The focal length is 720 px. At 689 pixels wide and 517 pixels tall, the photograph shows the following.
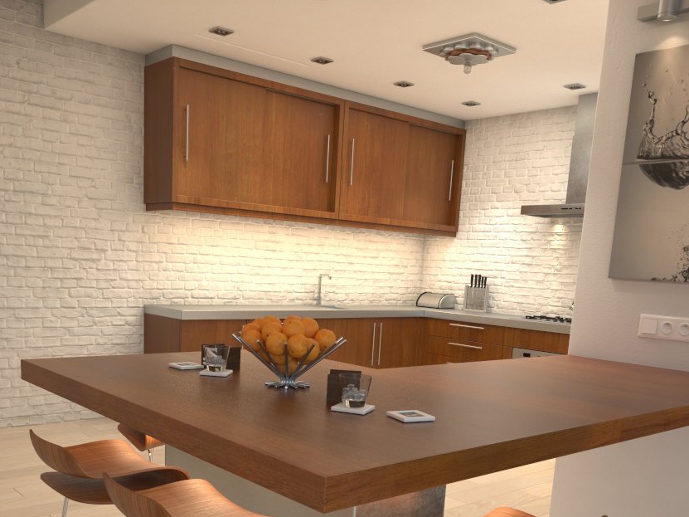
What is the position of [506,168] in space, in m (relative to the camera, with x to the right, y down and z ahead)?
(1.57, -0.85, 7.41)

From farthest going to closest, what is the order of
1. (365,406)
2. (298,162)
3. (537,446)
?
(298,162), (365,406), (537,446)

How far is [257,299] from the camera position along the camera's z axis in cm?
664

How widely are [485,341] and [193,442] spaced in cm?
532

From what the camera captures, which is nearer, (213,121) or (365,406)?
(365,406)

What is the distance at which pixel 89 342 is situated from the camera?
18.3 feet

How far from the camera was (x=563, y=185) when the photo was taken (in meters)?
6.92

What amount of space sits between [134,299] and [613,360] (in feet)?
12.4

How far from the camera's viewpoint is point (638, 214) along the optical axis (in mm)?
3487

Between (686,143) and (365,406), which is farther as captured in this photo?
(686,143)

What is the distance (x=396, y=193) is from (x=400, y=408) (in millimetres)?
5298

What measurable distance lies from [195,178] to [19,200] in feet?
4.18

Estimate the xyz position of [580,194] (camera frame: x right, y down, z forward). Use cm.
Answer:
(201, -52, 645)

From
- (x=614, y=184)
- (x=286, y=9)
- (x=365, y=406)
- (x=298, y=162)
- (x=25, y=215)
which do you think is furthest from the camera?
(x=298, y=162)

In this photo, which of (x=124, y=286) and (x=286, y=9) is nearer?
(x=286, y=9)

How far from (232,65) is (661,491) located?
4346 millimetres

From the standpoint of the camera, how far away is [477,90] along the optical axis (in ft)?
21.5

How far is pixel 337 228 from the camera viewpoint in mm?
7275

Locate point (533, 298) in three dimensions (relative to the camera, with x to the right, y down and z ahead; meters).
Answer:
(1.81, 0.39, 7.05)

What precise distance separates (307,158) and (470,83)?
1.47m

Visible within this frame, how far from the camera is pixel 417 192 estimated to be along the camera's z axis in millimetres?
7459

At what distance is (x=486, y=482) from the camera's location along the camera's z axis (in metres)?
4.44

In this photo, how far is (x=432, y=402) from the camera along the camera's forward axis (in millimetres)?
2131
